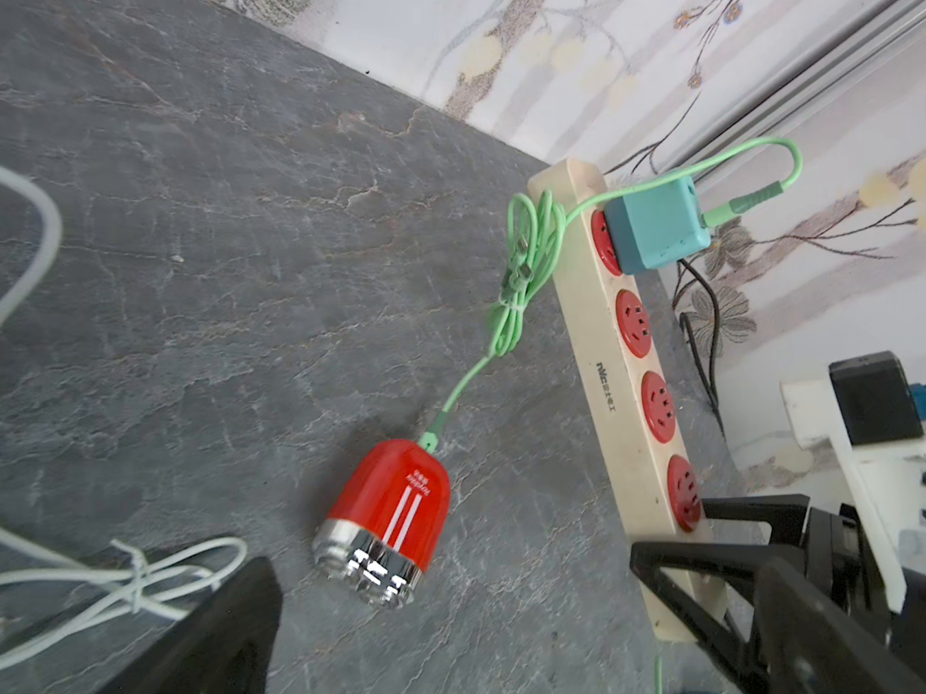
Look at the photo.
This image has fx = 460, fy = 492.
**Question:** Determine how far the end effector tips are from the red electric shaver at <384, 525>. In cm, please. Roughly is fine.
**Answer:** 13 centimetres.

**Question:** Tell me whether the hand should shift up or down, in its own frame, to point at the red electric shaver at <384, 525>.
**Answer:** It's down.

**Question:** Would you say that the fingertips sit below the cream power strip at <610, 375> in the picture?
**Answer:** Yes.

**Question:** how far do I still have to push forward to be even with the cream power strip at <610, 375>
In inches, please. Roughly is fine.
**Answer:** Around 5 inches forward.

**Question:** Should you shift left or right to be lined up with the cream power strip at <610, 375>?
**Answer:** Right, no doubt.

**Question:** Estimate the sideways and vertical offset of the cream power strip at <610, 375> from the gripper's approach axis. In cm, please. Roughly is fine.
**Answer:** Move the gripper 4 centimetres right and 4 centimetres down.

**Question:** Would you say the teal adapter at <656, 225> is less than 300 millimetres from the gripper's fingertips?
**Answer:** yes

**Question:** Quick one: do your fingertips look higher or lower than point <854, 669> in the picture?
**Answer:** The fingertips are higher in the picture.

